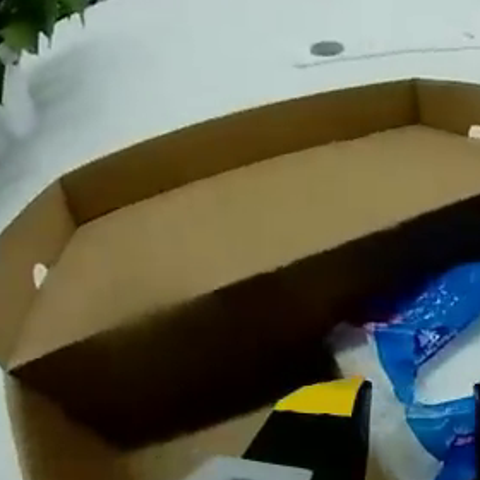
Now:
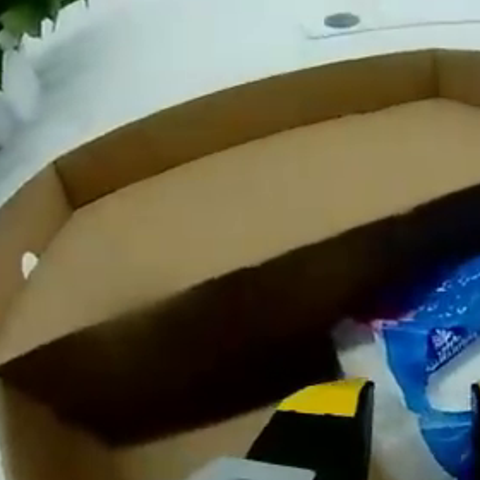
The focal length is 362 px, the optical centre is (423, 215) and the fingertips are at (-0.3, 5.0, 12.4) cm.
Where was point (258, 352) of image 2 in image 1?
[259, 354]
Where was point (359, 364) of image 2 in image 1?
[354, 363]
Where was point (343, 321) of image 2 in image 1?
[338, 326]
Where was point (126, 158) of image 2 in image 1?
[130, 178]
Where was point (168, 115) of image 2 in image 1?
[170, 139]
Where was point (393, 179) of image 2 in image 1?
[382, 199]
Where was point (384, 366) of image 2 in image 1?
[376, 365]
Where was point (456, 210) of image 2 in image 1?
[436, 225]
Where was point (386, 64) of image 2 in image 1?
[370, 94]
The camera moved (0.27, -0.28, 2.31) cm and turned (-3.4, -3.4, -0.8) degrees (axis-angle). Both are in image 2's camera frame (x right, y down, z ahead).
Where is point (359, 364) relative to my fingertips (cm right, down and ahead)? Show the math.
Match in image 1: (354, 363)
Lens distortion: large, but it mostly cancels out here
With the camera's turn undone = (354, 363) rotated by (3.4, 3.4, 0.8) degrees = (375, 336)
Parallax in y = 336 - 364 = -28 px
Pixels from centre = 336 - 215 = 121 px
Depth = (focal length * move down - pixels from centre * move ahead) / parallax = (362 * (-0.28) - 121 * 2.31) / (-28) = (-101.36 - 279.51) / (-28) = -380.87 / (-28) = 13.6 cm
Right of the camera ≈ -2.6 cm
Down from the camera ≈ 6.0 cm
Offset = (right, down, depth) - fingertips = (-2.6, 6.0, 13.6) - (-0.3, 5.0, 12.4) = (-2.3, 1.0, 1.2) cm
Between the fingers? maybe
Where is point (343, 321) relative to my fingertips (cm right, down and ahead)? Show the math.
Match in image 1: (338, 326)
Lens distortion: small
With the camera's turn undone = (338, 326) rotated by (3.4, 3.4, 0.8) degrees = (360, 301)
Parallax in y = 301 - 321 = -20 px
Pixels from centre = 301 - 215 = 86 px
Depth = (focal length * move down - pixels from centre * move ahead) / parallax = (362 * (-0.28) - 86 * 2.31) / (-20) = (-101.36 - 198.66) / (-20) = -300.02 / (-20) = 15.0 cm
Right of the camera ≈ -3.5 cm
Down from the camera ≈ 4.6 cm
Offset = (right, down, depth) - fingertips = (-3.5, 4.6, 15.0) - (-0.3, 5.0, 12.4) = (-3.2, -0.4, 2.6) cm
Between the fingers? no
